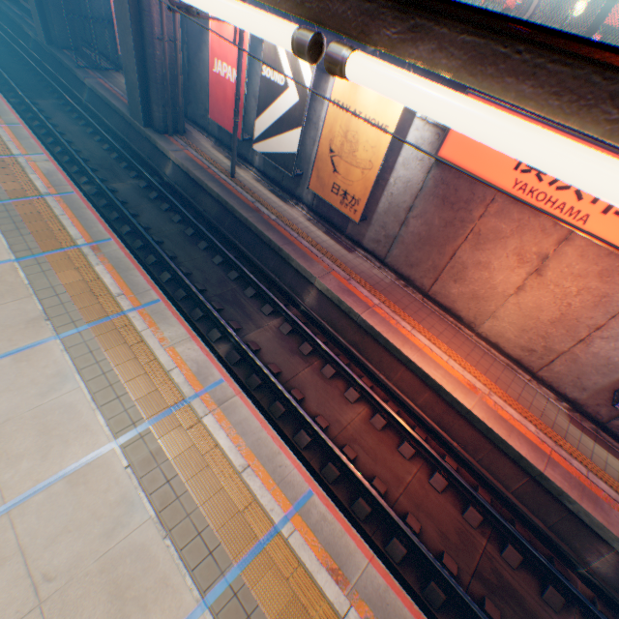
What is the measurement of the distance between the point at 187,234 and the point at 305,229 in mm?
4773

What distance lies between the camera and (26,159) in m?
11.4

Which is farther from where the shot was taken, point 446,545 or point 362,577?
point 446,545

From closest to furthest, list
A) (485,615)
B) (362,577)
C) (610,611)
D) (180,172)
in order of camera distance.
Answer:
(362,577)
(485,615)
(610,611)
(180,172)

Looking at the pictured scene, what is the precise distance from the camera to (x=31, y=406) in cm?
586

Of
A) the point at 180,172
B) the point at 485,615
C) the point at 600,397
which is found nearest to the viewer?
the point at 485,615

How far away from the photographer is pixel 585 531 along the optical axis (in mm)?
7324

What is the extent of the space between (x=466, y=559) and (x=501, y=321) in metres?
6.32

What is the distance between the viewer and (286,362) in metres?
9.44

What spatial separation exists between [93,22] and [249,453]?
1017 inches

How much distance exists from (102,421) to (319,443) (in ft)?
16.0

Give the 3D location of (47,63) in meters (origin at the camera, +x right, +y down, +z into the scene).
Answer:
(-18.08, -17.01, 21.39)

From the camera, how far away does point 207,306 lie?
9.76 metres

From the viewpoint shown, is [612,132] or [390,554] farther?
[390,554]

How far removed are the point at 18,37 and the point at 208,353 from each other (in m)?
33.9

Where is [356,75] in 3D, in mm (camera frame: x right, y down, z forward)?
(150, -747, 990)

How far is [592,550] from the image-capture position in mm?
7270

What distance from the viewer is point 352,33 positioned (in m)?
1.01

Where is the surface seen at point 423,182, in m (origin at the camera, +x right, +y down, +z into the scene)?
(3.53, -3.96, 9.62)

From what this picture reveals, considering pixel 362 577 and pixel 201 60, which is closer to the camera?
pixel 362 577

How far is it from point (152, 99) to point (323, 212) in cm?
1010

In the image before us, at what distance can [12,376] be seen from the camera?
20.1ft

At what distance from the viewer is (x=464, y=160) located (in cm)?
845
